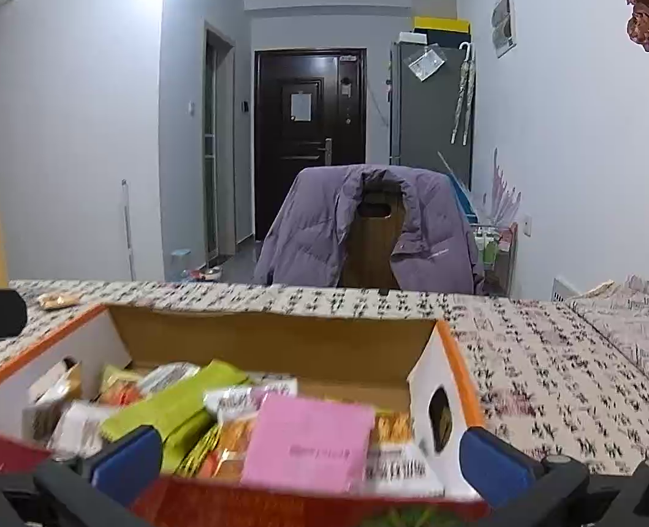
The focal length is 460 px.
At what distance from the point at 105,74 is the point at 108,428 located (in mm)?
2986

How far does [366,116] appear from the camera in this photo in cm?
465.2

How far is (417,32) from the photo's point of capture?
298.5 centimetres

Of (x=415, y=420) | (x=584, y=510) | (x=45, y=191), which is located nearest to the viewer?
(x=584, y=510)

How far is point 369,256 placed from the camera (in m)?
1.268

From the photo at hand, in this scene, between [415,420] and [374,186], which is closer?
[415,420]

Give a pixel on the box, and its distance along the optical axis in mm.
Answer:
(275, 334), 410 mm

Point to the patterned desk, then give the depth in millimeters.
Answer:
(557,358), 475 millimeters

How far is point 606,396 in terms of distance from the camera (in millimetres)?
385

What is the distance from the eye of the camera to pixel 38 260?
2862mm

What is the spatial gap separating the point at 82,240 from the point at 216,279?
997 mm

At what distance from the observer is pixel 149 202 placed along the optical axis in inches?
108.39

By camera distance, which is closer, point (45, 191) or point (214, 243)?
point (45, 191)

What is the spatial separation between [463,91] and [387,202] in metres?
2.058

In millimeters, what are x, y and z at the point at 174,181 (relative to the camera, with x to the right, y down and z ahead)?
(-1019, -584, 3002)

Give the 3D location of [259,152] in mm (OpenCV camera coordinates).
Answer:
(-689, -1206, 4802)

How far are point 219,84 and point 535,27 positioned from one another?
3012 millimetres

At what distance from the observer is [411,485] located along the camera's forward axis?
220mm

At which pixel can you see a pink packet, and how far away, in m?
(309,441), 0.227 m

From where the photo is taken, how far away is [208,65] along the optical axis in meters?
3.642
